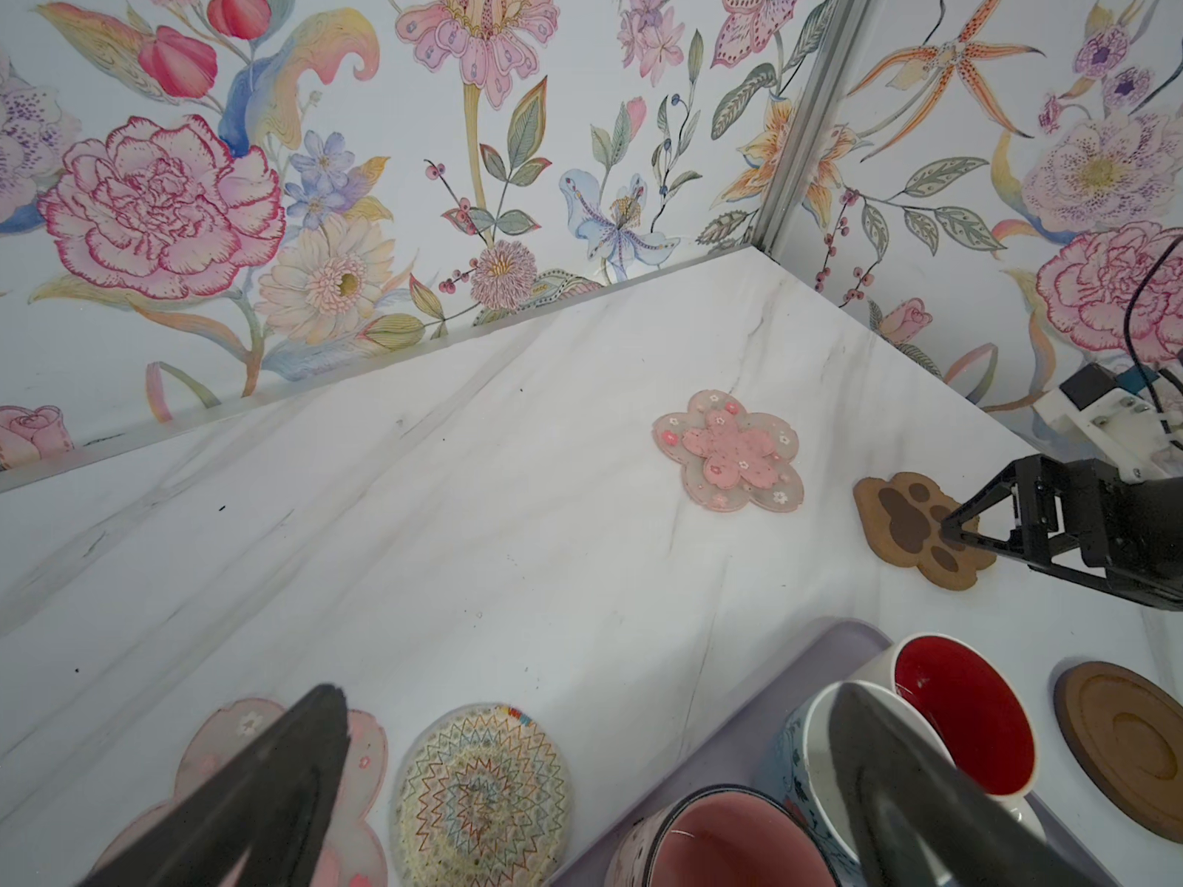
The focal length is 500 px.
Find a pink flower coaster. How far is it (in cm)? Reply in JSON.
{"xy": [736, 448], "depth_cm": 51.3}
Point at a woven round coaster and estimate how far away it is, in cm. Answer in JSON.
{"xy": [484, 796], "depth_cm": 30.7}
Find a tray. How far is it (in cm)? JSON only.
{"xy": [725, 759], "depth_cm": 33.0}
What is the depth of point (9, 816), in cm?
27.8
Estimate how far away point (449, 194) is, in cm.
51.4
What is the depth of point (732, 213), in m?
0.78
